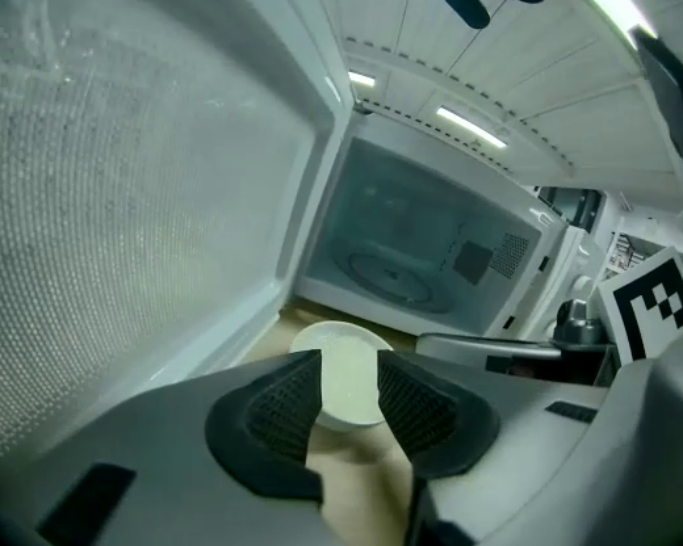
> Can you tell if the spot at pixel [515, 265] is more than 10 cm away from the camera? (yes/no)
yes
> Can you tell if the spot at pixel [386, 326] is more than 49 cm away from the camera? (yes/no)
no
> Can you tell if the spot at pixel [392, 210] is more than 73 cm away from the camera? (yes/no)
no
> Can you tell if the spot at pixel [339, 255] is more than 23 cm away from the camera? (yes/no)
yes
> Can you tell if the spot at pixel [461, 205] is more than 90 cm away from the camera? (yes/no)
no
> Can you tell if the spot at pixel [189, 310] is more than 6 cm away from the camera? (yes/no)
yes
